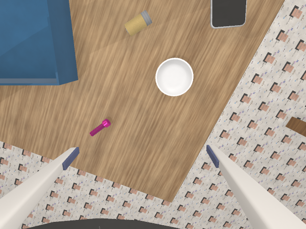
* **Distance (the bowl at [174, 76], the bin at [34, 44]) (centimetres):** 30
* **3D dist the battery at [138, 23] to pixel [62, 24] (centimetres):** 14
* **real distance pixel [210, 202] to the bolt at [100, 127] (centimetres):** 151
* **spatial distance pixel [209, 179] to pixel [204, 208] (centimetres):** 29
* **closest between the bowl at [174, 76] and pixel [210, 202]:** bowl at [174, 76]
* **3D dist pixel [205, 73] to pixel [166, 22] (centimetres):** 13
